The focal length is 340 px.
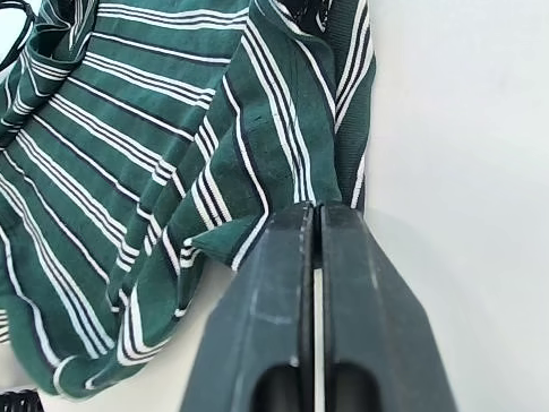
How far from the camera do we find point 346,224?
3.19 inches

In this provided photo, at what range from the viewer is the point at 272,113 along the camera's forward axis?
13.5 centimetres

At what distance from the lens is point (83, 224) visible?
0.216 meters

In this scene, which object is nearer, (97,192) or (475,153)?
(475,153)

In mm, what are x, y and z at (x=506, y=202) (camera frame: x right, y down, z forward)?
(71, -1, 99)

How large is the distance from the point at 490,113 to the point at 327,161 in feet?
0.182

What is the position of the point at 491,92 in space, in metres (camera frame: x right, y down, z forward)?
(0.072, -0.038, 0.108)

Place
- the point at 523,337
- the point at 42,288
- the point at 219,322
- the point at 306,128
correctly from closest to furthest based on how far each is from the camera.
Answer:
the point at 219,322
the point at 523,337
the point at 306,128
the point at 42,288

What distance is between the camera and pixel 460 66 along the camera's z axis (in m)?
0.115

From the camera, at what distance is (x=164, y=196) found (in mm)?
171

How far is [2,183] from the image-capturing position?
0.927 ft

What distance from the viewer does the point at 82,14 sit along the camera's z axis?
0.279m

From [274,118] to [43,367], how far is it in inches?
6.32

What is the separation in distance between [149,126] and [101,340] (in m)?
0.115

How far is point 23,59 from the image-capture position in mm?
286

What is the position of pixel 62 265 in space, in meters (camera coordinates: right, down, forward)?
(-0.124, 0.035, 0.215)

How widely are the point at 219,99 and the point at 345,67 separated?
0.193 feet

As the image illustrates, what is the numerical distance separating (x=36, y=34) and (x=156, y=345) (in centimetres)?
26.9

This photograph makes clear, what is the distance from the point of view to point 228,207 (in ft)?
0.460

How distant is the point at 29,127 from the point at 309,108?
0.258 metres

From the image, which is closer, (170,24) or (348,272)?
(348,272)

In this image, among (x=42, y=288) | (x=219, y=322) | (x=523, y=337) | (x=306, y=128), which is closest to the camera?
(x=219, y=322)

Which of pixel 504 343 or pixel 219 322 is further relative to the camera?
pixel 504 343
